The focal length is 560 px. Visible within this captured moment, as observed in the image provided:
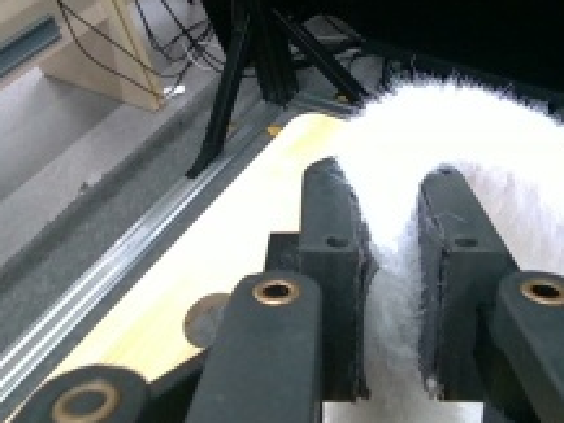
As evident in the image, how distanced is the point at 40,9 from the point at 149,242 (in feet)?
1.983

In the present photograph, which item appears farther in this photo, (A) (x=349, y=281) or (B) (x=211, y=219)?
(B) (x=211, y=219)

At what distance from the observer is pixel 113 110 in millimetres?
1735

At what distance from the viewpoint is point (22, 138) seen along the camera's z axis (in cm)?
171.7

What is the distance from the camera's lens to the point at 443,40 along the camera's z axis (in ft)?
4.649

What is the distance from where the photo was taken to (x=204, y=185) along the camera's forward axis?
1442mm

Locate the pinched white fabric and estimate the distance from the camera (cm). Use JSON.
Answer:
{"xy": [391, 302], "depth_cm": 9.1}

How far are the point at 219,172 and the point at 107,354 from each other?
1.034 meters

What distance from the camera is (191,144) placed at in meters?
1.565

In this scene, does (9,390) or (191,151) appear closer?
(9,390)

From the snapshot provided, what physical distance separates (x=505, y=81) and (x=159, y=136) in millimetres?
949

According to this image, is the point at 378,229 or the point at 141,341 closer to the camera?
the point at 378,229

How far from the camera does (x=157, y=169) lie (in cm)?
151.7

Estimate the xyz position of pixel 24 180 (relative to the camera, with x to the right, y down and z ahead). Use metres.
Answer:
(-0.703, -0.088, 1.582)

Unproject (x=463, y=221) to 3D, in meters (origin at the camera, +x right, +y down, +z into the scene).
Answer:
(0.027, 0.002, 0.083)

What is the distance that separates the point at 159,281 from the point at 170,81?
1.392 m

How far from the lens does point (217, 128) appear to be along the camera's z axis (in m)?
1.430

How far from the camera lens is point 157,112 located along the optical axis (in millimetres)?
1681
